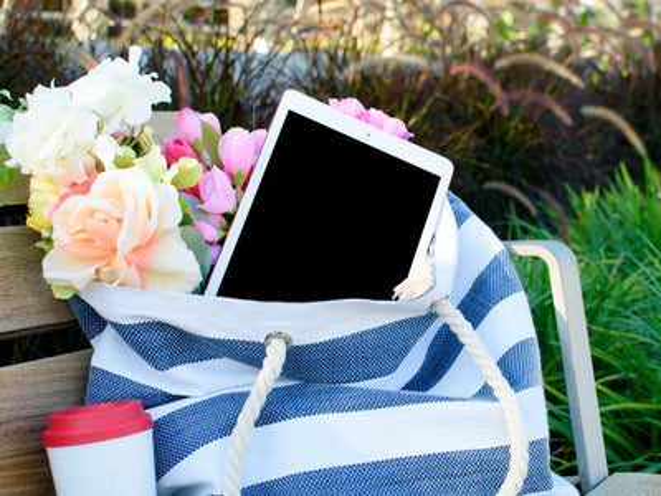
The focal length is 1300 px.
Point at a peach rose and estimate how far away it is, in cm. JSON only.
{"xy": [121, 237], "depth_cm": 108.3}
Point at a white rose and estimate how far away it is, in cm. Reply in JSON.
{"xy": [121, 91], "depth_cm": 116.2}
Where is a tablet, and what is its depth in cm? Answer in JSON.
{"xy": [331, 210], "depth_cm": 125.6}
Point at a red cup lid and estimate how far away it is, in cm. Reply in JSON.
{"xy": [96, 424], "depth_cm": 105.1}
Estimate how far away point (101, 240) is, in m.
1.097
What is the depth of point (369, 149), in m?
1.292
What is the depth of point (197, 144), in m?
1.287
